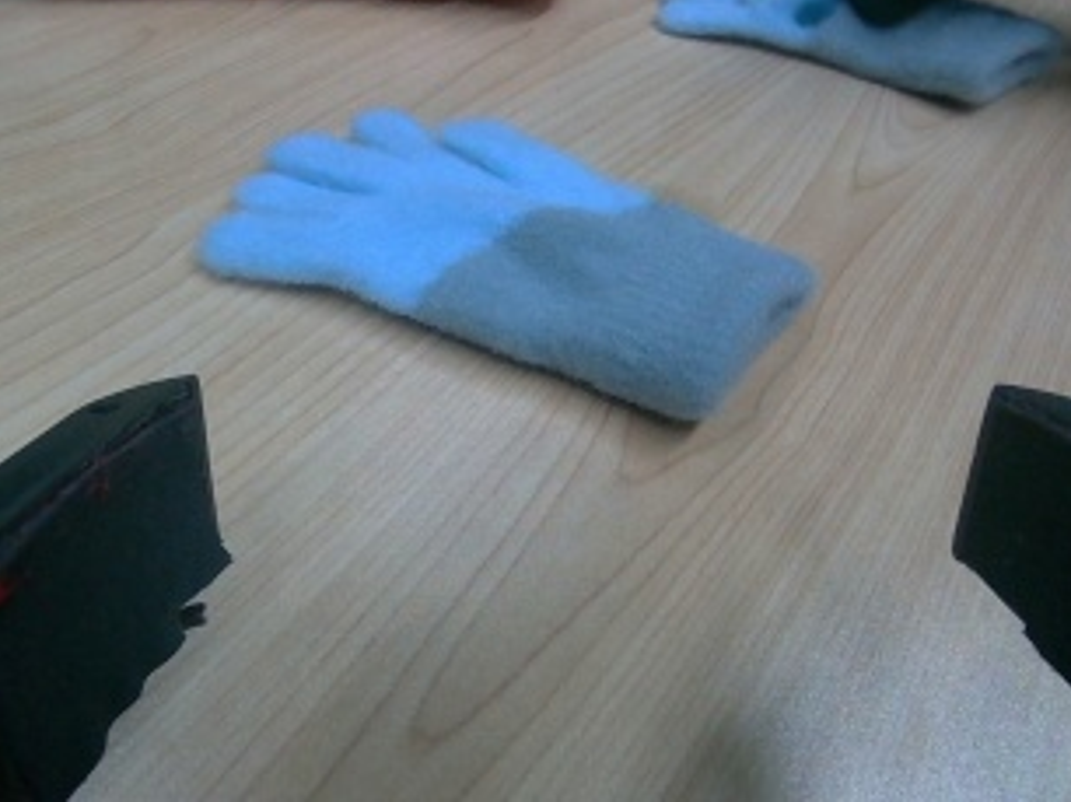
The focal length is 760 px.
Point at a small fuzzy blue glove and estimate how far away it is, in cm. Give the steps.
Pixel: (460, 225)
Edges: (266, 170), (780, 332)
Size in the image = √((780 - 266)² + (332 - 170)²) = 539 px
Actual size ≈ 13.2 cm
Depth = focal length · actual size / size in the image = 760 · 13.2 / 539 = 18.6 cm
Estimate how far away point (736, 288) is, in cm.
16.0
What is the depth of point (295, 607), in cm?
12.4
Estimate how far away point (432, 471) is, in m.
0.143
